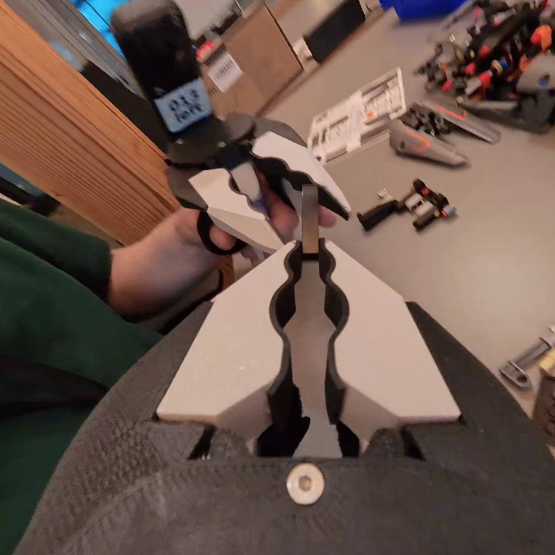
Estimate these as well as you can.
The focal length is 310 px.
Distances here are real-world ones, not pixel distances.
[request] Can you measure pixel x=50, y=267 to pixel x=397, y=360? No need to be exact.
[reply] 30 centimetres
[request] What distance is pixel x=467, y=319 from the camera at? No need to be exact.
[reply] 18 centimetres
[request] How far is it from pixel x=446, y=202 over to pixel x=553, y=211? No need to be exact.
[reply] 7 centimetres
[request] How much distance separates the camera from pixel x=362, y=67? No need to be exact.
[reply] 51 centimetres
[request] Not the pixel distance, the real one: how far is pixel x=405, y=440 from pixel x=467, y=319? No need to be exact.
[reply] 16 centimetres
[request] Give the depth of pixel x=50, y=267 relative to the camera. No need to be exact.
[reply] 28 centimetres
